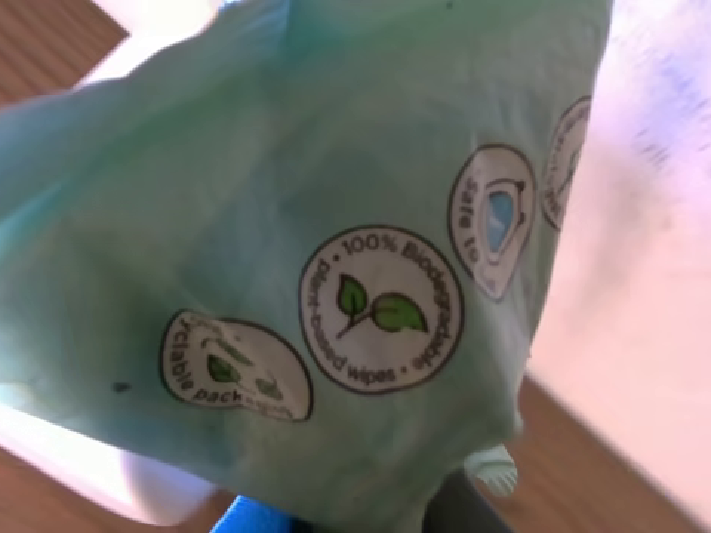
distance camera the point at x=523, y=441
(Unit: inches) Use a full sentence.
The range from the camera to the point at x=523, y=441 is 10.4 inches.
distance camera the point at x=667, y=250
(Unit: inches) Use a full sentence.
The range from the camera to the point at x=667, y=250 is 6.3 inches.
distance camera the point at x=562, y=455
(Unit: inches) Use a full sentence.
The range from the camera to the point at x=562, y=455 is 11.0 inches.
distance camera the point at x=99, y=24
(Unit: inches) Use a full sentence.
The range from the camera to the point at x=99, y=24 is 7.3 inches.
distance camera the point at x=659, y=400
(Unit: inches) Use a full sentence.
The range from the camera to the point at x=659, y=400 is 9.0 inches.
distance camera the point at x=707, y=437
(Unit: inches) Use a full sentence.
The range from the camera to the point at x=707, y=437 is 9.3 inches.
